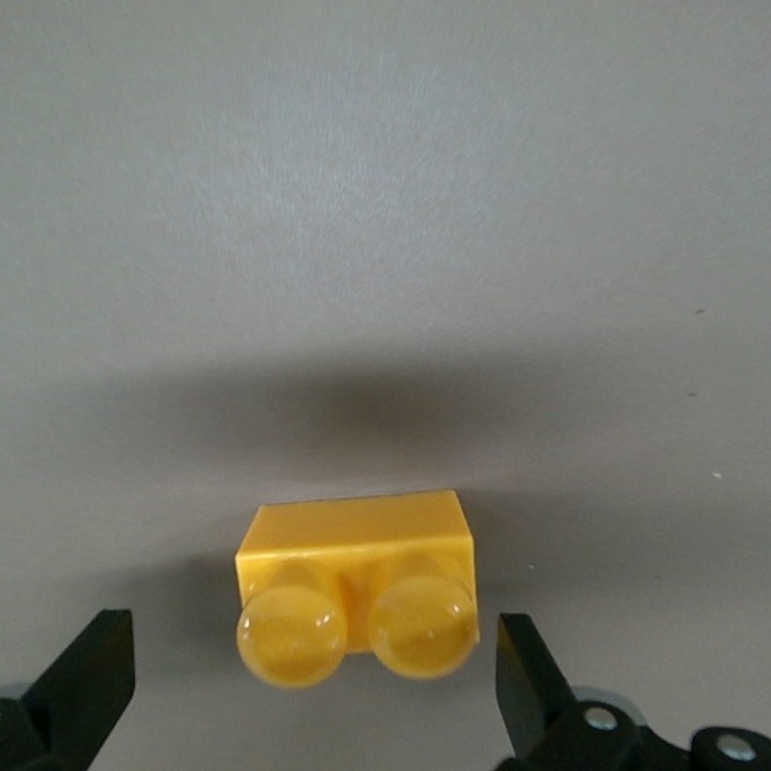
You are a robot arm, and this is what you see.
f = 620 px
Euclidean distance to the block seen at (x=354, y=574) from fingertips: 1.7 centimeters
